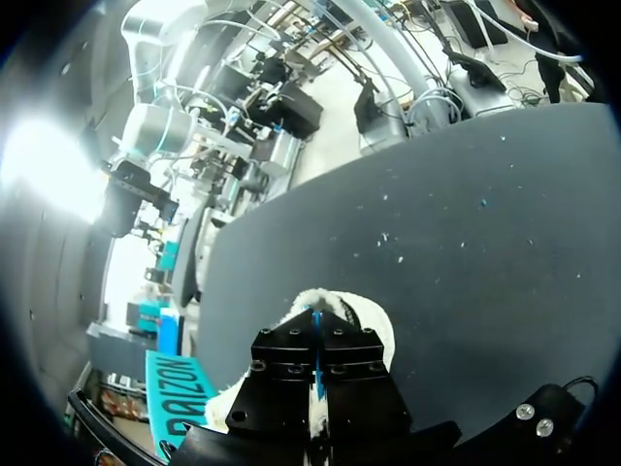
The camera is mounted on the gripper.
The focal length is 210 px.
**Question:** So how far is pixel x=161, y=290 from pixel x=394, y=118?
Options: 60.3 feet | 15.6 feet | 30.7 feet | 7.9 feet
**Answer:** 15.6 feet

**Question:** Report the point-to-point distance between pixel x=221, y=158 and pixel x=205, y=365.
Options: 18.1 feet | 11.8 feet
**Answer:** 11.8 feet

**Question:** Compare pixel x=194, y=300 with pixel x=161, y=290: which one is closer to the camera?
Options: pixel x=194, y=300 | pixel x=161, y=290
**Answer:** pixel x=194, y=300

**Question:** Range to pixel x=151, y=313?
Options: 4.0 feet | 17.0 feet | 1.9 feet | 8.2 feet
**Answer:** 4.0 feet

